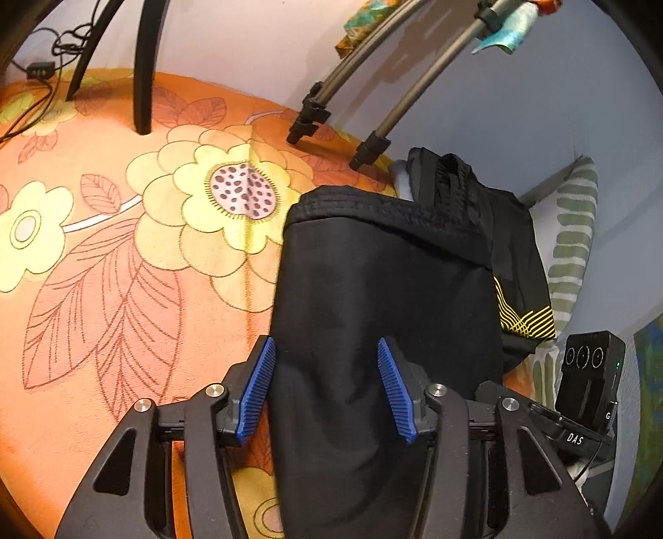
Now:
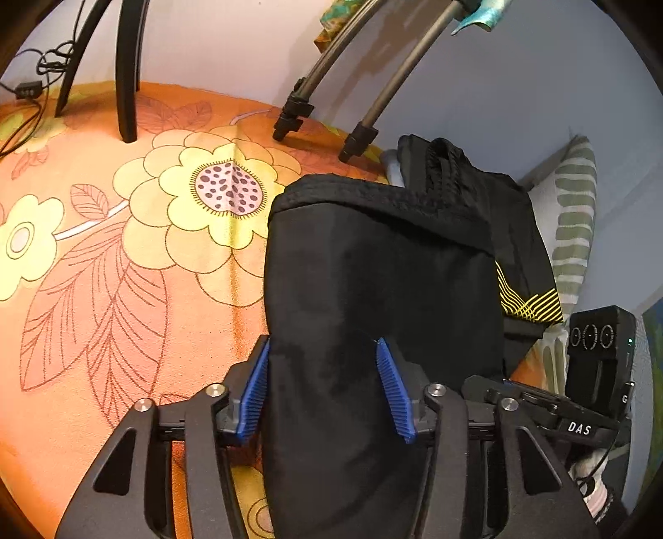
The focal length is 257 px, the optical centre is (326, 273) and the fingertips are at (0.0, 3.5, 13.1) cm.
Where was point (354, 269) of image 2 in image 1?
[363, 280]
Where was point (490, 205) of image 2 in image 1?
[493, 221]
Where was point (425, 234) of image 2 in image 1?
[431, 248]
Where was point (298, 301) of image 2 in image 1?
[311, 310]
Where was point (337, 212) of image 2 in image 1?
[352, 226]
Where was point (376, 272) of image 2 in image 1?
[387, 286]
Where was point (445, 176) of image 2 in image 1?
[453, 192]
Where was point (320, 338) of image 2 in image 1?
[330, 345]
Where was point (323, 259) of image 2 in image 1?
[335, 270]
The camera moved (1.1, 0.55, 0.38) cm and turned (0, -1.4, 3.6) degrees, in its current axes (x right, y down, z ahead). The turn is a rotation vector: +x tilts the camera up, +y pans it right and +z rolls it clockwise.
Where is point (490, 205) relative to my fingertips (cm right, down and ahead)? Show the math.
Match in image 1: (493, 221)
Lens distortion: too large to triangulate
Estimated depth ≈ 25.8 cm
Right of the camera ≈ 20.2 cm
Down from the camera ≈ -8.3 cm
Offset = (right, down, depth) − fingertips = (20.2, -8.3, 25.8) − (0.0, 3.5, 13.1) = (20.2, -11.8, 12.7) cm
If I closed now, would that point be between the fingertips? no
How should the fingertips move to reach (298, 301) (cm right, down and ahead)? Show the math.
Match in image 1: (311, 310)
Lens distortion: small
Corrected for the turn = (311, 310) rotated by (0, 1.4, -3.6) degrees = (320, 311)
Disparity in x = 320 − 298 = 22 px
Pixels from centre = 320 − 326 = -6 px
Depth = (focal length × move right − pixels from centre × move ahead) / disparity = (257 × 1.1 − (-6) × 0.38) / 22 = (282.7 − (-2.28)) / 22 = 284.98 / 22 = 13.0 cm
Right of the camera = (x − centre x) × depth / focal length = (298 − 326) × 13.0 / 257 = -1.4 cm
Down from the camera = (y − centre y) × depth / focal length = (301 − 273) × 13.0 / 257 = 1.4 cm
Offset = (right, down, depth) − fingertips = (-1.4, 1.4, 13.0) − (0.0, 3.5, 13.1) = (-1.4, -2.1, -0.1) cm
If I closed now, would that point be between the fingertips? no
